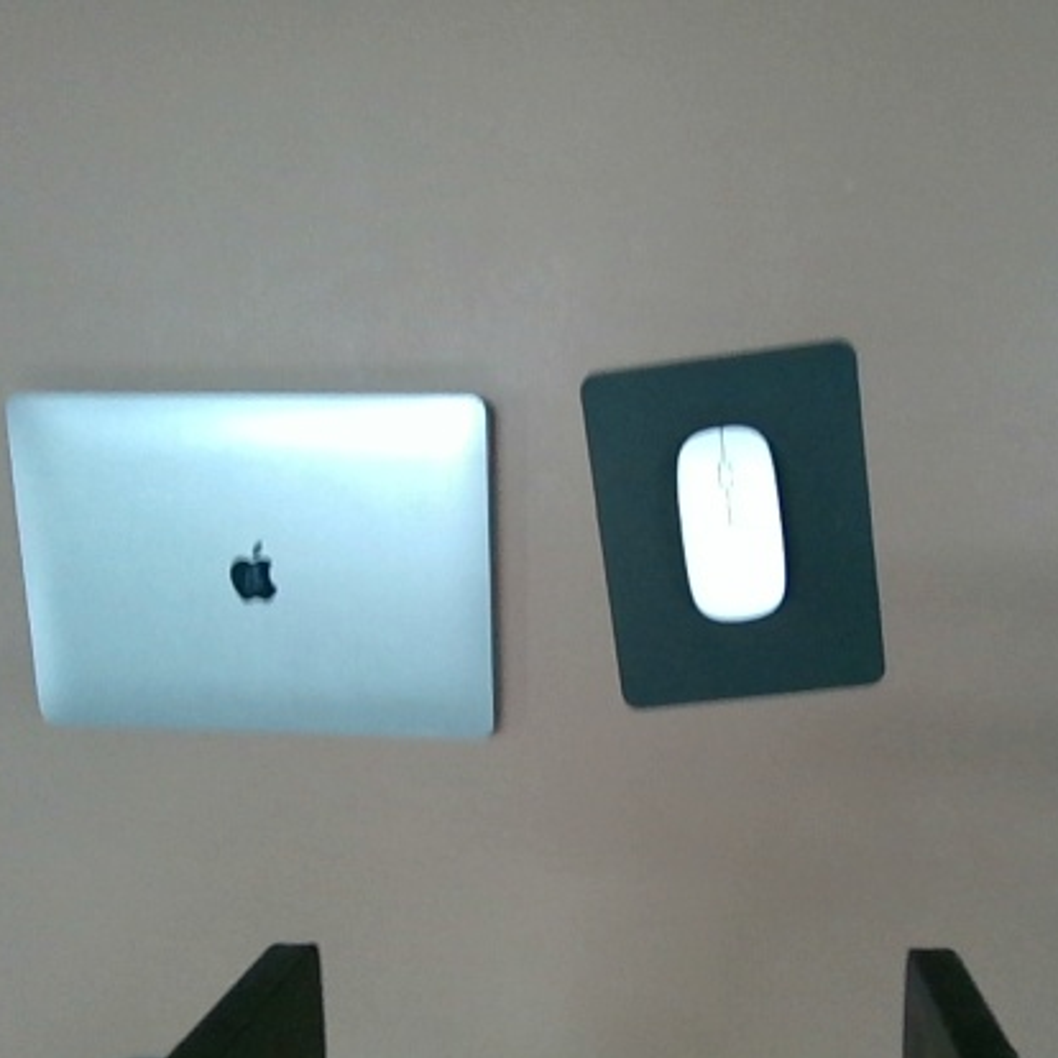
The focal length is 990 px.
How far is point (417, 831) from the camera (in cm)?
65.3
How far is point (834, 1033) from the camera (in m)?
0.659
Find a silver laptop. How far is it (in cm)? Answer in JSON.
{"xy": [249, 560], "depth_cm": 62.1}
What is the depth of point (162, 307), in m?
0.603
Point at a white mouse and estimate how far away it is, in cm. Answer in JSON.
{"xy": [727, 466], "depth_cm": 57.5}
